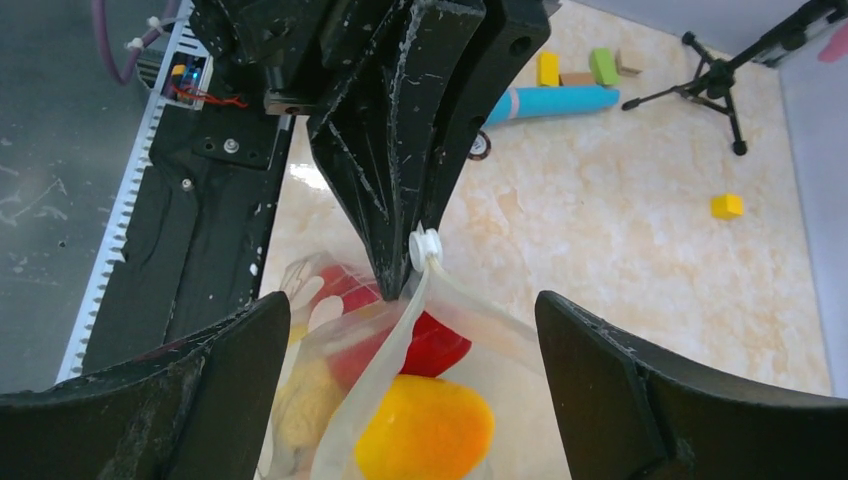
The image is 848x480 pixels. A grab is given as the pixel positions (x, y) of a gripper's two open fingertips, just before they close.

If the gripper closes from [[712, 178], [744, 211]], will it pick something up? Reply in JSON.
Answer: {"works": false, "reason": "misses"}

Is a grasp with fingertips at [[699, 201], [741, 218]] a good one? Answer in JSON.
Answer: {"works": true}

